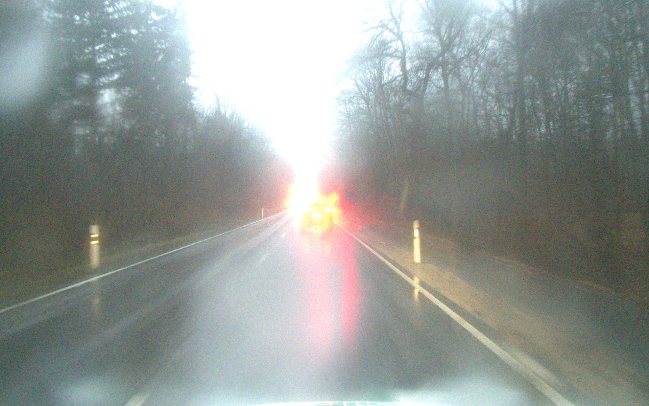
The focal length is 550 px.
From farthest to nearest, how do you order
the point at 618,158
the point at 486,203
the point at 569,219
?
the point at 486,203 > the point at 569,219 > the point at 618,158

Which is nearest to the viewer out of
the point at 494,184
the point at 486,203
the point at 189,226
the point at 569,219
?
the point at 569,219

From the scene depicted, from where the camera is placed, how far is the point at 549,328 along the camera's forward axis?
7266mm

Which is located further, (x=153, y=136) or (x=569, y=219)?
(x=153, y=136)

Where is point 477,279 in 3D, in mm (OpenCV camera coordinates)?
(3108, 1590, 11477)

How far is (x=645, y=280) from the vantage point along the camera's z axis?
49.6ft

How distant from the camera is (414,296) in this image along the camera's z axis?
14.4 meters

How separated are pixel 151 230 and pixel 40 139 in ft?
39.8

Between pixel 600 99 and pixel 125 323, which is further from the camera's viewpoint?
pixel 600 99

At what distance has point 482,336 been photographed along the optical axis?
6562 mm

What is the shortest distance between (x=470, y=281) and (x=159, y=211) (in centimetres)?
3195

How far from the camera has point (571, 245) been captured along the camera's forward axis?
58.6ft

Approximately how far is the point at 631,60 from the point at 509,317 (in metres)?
12.5

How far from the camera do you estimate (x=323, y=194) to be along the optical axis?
27.7 meters

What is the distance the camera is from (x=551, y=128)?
20.1 m

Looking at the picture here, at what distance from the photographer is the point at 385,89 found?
138 feet

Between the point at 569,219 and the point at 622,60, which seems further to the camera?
the point at 569,219

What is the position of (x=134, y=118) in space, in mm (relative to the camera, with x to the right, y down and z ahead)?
(-13849, -5455, 38637)

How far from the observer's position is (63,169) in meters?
29.1

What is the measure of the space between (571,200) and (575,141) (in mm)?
1923

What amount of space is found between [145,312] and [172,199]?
37.3 metres

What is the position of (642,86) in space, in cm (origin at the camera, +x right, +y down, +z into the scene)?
(922, -319, 1613)

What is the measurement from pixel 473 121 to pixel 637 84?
15.1 meters
